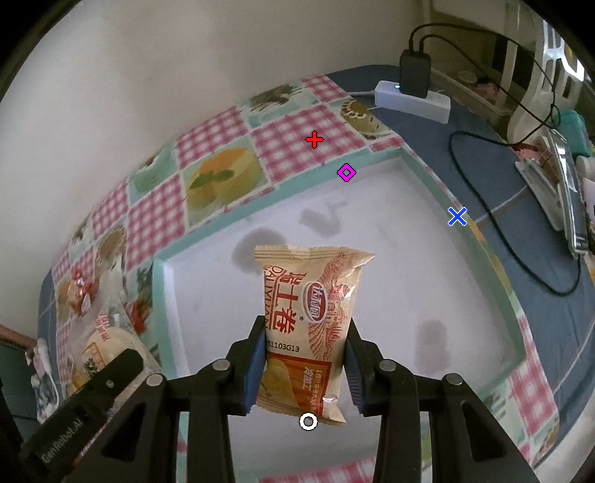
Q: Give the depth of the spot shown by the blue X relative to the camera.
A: Somewhere near 16.1 centimetres.
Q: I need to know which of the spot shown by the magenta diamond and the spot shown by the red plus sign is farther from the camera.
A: The spot shown by the red plus sign, it's more distant.
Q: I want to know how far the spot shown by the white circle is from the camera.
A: 15.2 centimetres or so.
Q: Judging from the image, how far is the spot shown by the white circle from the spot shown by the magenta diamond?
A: My estimate is 22.8 centimetres.
